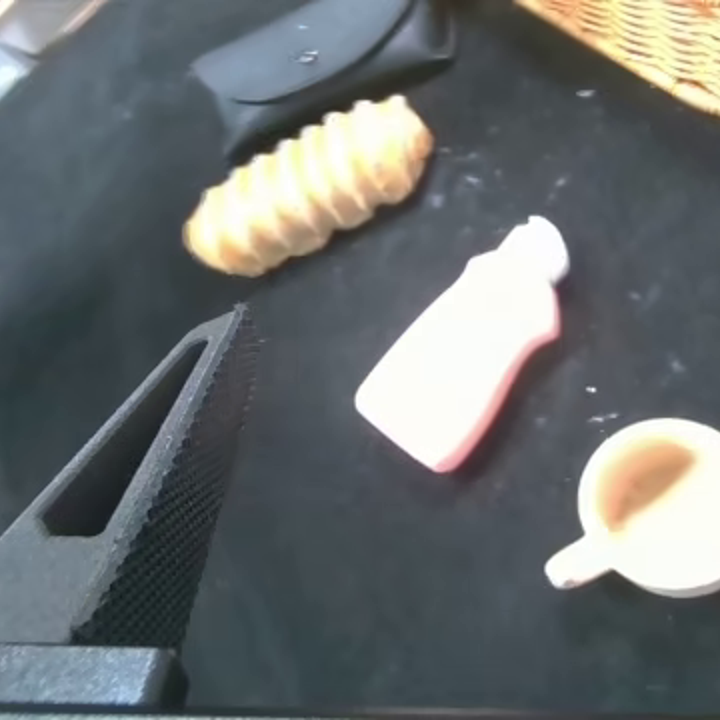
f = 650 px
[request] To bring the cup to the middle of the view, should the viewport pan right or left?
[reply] Right
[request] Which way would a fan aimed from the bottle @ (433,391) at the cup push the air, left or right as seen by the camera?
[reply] Right
